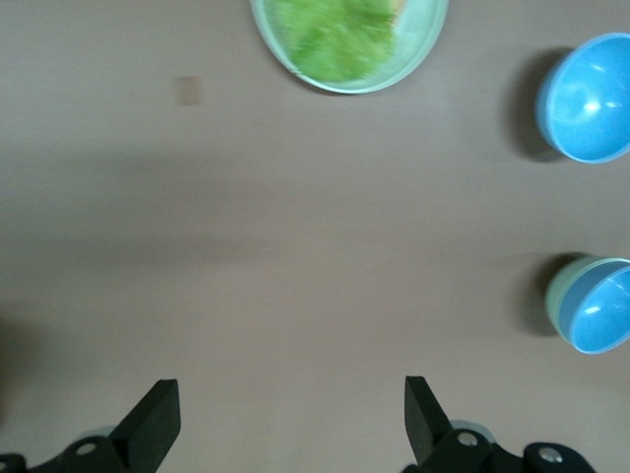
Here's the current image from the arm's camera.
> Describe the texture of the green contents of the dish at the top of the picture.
They look leafy and ruffled, like shredded lettuce.
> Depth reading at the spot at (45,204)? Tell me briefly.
The spot at (45,204) sits about 434 millimeters away.
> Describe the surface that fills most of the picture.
A plain, smooth greyish-beige surface
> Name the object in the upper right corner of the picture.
It is a shiny blue bowl.
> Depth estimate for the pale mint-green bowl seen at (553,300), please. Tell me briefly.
The pale mint-green bowl seen at (553,300) sits about 511 millimeters away.
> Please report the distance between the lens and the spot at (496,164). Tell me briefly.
Looks like 483 millimeters.
